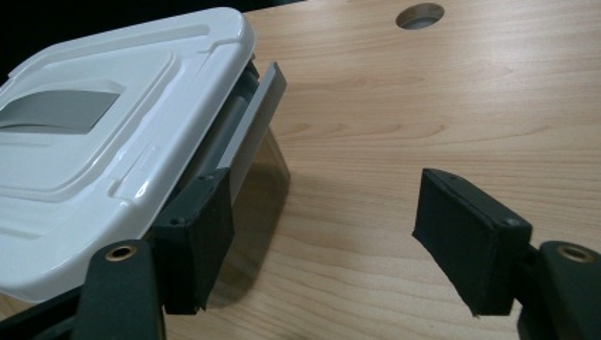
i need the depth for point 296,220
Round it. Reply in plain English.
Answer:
The distance from the camera to point 296,220 is 9in.
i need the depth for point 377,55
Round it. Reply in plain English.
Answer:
The distance from the camera to point 377,55 is 13in.
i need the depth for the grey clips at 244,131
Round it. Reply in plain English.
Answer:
The distance from the camera to the grey clips at 244,131 is 5in.
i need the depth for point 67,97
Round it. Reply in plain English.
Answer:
The distance from the camera to point 67,97 is 7in.
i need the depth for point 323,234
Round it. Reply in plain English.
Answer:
The distance from the camera to point 323,234 is 9in.
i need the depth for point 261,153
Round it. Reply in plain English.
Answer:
The distance from the camera to point 261,153 is 8in.
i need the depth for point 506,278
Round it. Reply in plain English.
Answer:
The depth at point 506,278 is 3in.
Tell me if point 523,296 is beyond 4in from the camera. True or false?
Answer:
false
